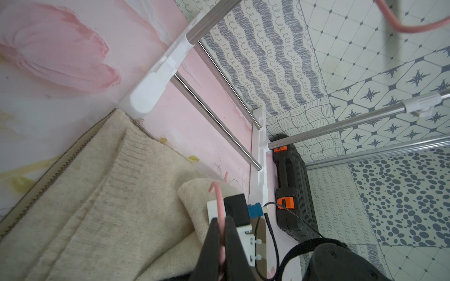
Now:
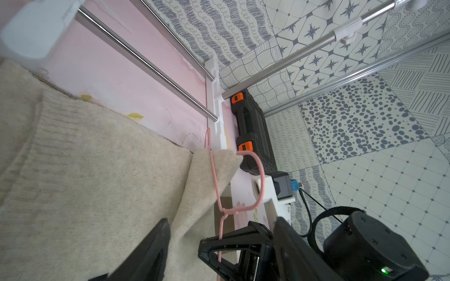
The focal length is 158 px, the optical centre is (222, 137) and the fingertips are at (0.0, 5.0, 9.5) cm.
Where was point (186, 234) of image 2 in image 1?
out of view
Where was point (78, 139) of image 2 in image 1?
[141, 175]
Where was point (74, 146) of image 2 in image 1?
[137, 182]
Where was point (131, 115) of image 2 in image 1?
[191, 157]
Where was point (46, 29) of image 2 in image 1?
[154, 91]
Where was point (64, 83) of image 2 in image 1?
[149, 127]
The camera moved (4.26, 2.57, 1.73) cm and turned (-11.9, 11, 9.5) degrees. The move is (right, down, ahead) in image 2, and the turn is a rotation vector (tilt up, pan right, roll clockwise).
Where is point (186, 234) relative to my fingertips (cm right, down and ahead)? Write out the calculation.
Same point in image 1: out of view, so can't triangulate
Depth by eye ≈ 25.7 cm
Right of the camera ≈ -5.9 cm
Down from the camera ≈ 14.9 cm
Offset = (right, down, depth) − fingertips = (-5.9, 14.9, 25.7) − (0.0, 5.0, 9.5) = (-5.9, 9.9, 16.2) cm
If I closed now, would that point be between the fingertips? no
